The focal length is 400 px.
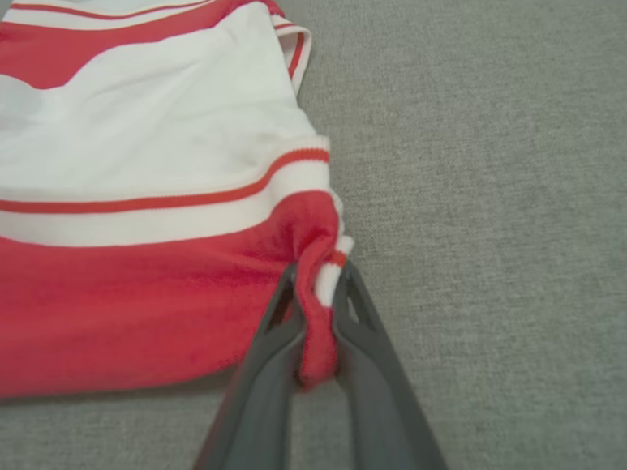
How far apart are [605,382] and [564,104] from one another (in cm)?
10.3

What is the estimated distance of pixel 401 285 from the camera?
0.120m

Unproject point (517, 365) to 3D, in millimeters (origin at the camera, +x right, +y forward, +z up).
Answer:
(54, 106, -35)

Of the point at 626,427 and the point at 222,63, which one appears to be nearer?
the point at 626,427

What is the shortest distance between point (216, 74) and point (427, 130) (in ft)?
0.313

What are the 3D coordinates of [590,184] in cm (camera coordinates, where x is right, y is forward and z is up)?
(9.1, 13.2, 1.7)

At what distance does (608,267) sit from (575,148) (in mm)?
46

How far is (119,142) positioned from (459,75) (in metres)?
0.144

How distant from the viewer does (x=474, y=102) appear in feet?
0.515

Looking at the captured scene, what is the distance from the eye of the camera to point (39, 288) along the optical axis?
12.7 centimetres

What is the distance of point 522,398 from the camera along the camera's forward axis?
10.2 centimetres

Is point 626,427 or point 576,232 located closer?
point 626,427

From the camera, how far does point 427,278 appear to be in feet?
0.396

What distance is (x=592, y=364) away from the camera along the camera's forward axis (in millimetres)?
104

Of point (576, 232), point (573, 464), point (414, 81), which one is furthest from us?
point (414, 81)

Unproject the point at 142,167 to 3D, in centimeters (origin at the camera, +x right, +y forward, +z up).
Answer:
(-6.7, 15.4, 2.6)

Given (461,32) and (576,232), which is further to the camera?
(461,32)

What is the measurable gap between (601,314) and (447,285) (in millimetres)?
42

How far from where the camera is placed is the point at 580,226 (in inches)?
4.89

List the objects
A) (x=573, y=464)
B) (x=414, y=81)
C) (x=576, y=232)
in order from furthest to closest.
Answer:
(x=414, y=81) → (x=576, y=232) → (x=573, y=464)

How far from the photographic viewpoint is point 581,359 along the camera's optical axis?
0.344 ft

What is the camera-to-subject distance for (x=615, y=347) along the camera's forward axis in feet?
0.346

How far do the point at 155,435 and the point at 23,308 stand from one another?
0.207 feet
